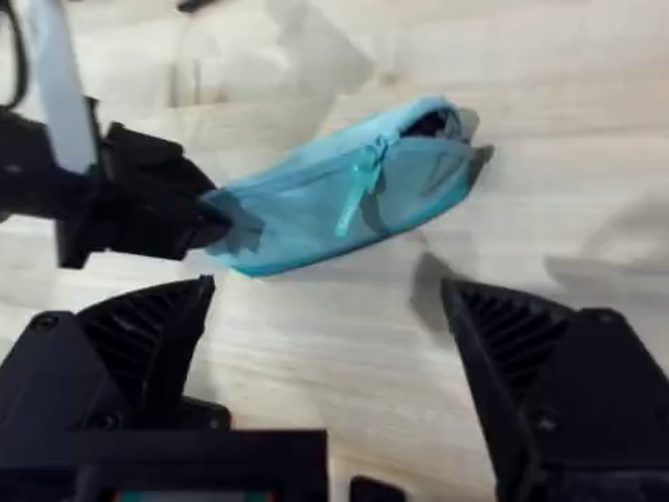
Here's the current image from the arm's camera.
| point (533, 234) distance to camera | 36.0 cm |
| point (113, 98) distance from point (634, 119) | 49.1 cm |
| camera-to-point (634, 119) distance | 33.0 cm |
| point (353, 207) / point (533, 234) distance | 13.2 cm |
